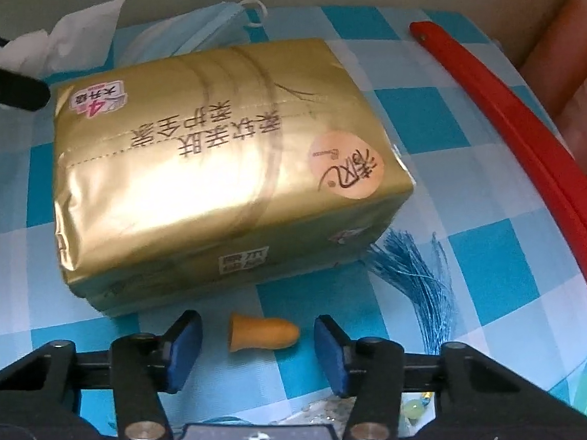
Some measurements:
The way the orange foam earplug must go, vertically in the frame, to land at the tissue pack is up.
compared to the blue tassel, the tissue pack is more to the left in this shot.
Taking the orange foam earplug as reference, the blue tassel appears on the right side in the photo.
The way the tissue pack must go, vertically in the frame, to land at the blue tassel is down.
